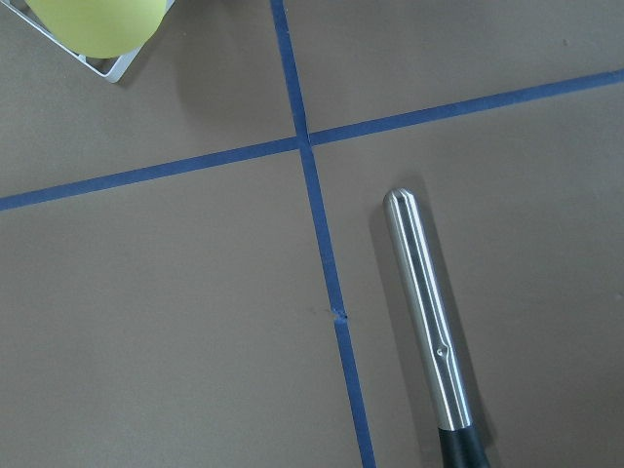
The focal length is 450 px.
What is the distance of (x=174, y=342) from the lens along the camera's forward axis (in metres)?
0.349

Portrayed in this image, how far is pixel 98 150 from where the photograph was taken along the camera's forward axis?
1.161 feet

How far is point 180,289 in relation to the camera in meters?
0.349

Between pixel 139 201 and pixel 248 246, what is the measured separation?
0.300ft

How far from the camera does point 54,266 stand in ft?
1.163

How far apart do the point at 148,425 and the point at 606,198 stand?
15.20 inches

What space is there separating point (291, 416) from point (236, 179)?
7.29 inches

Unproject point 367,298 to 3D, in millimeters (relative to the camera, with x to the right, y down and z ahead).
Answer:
(41, 47, 343)

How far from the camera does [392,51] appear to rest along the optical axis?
34.5cm

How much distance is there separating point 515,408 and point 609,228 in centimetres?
15.0

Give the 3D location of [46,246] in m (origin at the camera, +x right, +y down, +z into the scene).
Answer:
(-0.209, 0.007, 0.355)

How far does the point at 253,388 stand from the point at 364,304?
106 millimetres

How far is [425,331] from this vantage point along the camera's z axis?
325mm

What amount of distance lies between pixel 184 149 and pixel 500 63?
0.248 metres

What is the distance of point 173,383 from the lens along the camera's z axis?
34.9 centimetres

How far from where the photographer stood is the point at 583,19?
13.31 inches

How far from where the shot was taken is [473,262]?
1.114ft

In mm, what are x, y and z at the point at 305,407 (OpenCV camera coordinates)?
(-5, 129, 344)
